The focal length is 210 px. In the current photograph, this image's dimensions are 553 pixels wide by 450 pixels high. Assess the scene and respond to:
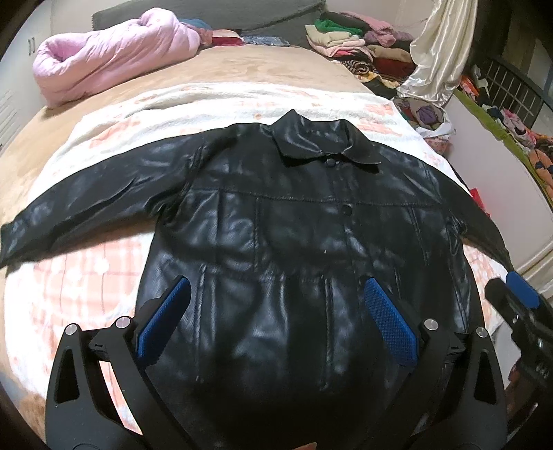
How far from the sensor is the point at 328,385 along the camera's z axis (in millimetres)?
155

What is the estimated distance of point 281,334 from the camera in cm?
17.9

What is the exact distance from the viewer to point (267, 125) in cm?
36.5

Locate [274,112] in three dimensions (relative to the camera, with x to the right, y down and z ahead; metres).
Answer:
(-0.006, -0.243, 0.434)

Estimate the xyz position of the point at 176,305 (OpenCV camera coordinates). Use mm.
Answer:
(-48, 41, 88)

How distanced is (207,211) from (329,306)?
0.17 metres

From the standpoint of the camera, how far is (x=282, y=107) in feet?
1.49

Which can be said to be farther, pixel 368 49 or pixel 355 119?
pixel 368 49

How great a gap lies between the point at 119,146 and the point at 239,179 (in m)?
0.28

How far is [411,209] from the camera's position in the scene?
29.0 centimetres

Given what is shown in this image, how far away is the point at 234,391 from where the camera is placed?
139mm

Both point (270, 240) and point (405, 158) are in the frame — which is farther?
point (405, 158)

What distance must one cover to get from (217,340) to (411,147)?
1.949ft

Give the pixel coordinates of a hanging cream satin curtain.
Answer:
[436,55]

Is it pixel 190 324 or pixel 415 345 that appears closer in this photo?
pixel 415 345

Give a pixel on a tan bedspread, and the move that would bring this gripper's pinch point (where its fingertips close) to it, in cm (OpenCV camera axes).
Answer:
[221, 65], offset (-24.0, -70.3, 58.3)

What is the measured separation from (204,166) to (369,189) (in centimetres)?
24.2

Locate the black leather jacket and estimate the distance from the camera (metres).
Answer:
(294, 221), 0.253 metres

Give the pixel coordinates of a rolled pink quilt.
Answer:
(110, 59)

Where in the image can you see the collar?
(321, 142)

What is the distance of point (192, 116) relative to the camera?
387mm

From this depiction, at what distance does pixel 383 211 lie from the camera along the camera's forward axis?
0.28 m
